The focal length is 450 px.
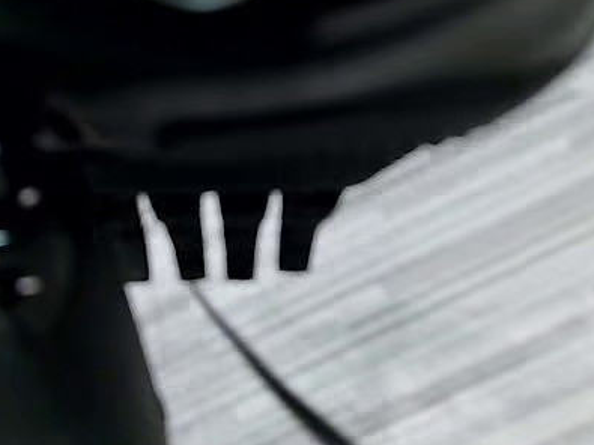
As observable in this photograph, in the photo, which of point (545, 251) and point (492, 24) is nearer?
point (492, 24)

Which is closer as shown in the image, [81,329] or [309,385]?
[81,329]

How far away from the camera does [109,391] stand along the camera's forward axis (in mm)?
57

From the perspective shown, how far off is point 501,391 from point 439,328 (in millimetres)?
105

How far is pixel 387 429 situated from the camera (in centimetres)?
55.8

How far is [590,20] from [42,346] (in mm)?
77

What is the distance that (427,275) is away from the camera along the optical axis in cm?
63.6

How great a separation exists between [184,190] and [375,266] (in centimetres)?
59.1

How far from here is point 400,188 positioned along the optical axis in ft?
2.251

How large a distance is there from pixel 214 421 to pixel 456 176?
1.577ft

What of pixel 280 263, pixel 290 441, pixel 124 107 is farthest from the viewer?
pixel 290 441

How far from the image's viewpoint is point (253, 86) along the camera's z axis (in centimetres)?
5.3

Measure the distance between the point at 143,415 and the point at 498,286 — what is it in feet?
2.111

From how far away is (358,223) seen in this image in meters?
0.665

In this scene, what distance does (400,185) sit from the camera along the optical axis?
0.687 meters

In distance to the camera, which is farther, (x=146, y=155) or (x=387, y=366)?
(x=387, y=366)

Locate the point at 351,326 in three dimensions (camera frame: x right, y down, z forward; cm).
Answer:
(7.3, 14.0, 60.5)

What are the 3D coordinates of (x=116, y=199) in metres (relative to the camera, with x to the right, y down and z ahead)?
(-0.026, -0.004, 0.064)

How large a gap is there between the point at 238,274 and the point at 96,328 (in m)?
0.070

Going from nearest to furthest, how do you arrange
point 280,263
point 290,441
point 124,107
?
point 124,107 < point 280,263 < point 290,441

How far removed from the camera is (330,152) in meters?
0.063

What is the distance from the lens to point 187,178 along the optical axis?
0.202ft

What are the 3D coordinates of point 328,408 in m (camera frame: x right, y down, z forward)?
(0.042, 0.237, 0.563)
